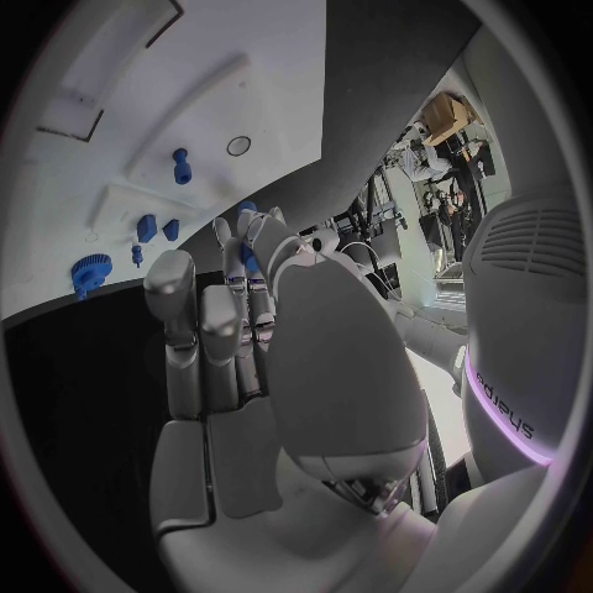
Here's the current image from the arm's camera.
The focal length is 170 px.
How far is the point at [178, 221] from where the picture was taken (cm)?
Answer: 16.9
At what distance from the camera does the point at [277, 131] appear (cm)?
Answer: 12.5
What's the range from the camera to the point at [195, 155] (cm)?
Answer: 10.1
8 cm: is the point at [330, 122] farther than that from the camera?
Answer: Yes
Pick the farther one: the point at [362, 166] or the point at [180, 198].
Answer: point at [362, 166]
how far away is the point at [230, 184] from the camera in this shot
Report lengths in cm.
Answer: 16.9
